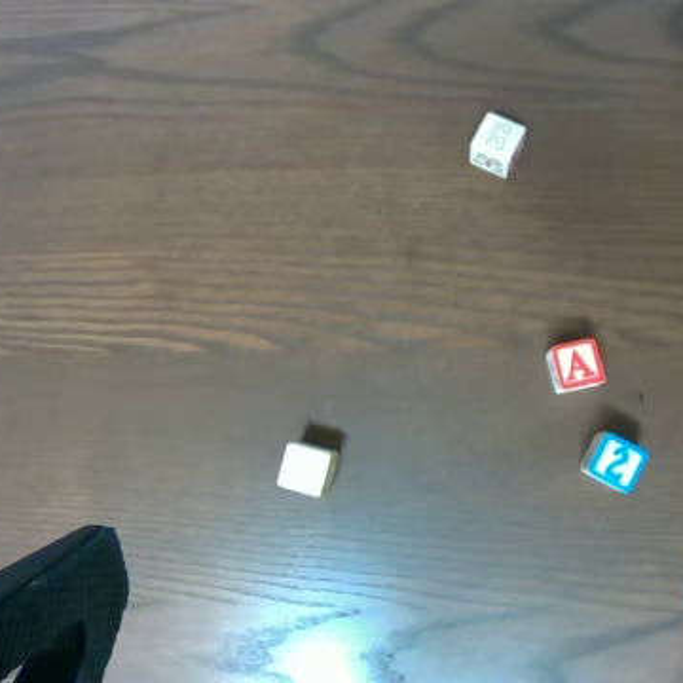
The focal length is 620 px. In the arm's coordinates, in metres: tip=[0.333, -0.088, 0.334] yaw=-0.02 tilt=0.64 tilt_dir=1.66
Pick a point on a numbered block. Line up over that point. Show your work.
Numbered block: at (617, 458)
Spot straight below the gripper: (439, 476)
Gap right in the image ≈ 0.115 m
Gap up in the image ≈ 0.014 m
Image right, in the arm's axes = (cos(yaw), sin(yaw)) = (cos(-0.02), sin(-0.02)) = (1.000, -0.020)
Image up, in the arm's axes = (-sin(yaw), cos(yaw)) = (0.020, 1.000)
Move = gap right × image right + gap up × image up = 0.115 × (1.000, -0.020) + 0.014 × (0.020, 1.000) = (0.115, 0.012) m
Target = tip + move = (0.333, -0.088) + (0.115, 0.012) = (0.448, -0.076) m
Distance to move = √(0.115² + 0.012²) = 0.116 m
Lined up to begin with (within 0.02 m)? 0.116 ≥ 0.02, so no
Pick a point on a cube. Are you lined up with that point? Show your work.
Cube: at (496, 145)
Spot straight below the gripper: (439, 476)
Gap right in the image ≈ 0.040 m
Gap up in the image ≈ 0.231 m
Image right, in the arm's axes = (cos(yaw), sin(yaw)) = (cos(-0.02), sin(-0.02)) = (1.000, -0.020)
Image up, in the arm's axes = (-sin(yaw), cos(yaw)) = (0.020, 1.000)
Move = gap right × image right + gap up × image up = 0.040 × (1.000, -0.020) + 0.231 × (0.020, 1.000) = (0.045, 0.230) m
Target = tip + move = (0.333, -0.088) + (0.045, 0.230) = (0.378, 0.142) m
Distance to move = √(0.045² + 0.230²) = 0.234 m
Lined up (within 0.02 m)? 0.234 ≥ 0.02, so no
